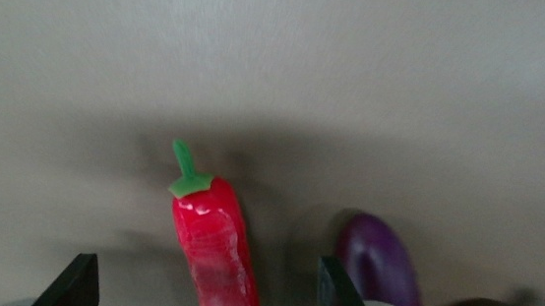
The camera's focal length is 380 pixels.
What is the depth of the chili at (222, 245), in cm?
17.2
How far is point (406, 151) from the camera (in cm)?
19.3
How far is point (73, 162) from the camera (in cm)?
19.0
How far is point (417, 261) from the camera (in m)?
0.202
